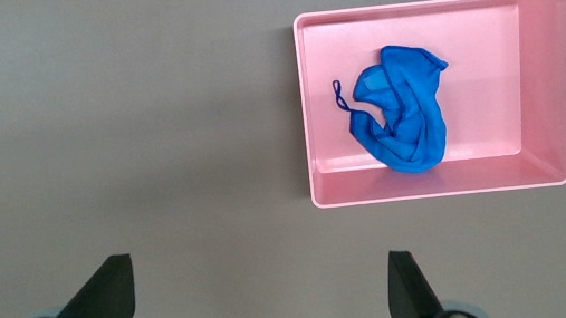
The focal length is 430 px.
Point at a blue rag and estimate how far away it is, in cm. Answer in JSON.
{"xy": [400, 85], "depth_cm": 58.5}
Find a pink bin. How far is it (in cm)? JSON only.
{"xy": [504, 42], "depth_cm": 60.1}
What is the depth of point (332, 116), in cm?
62.6
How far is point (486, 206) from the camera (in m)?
0.645
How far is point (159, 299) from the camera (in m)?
0.685
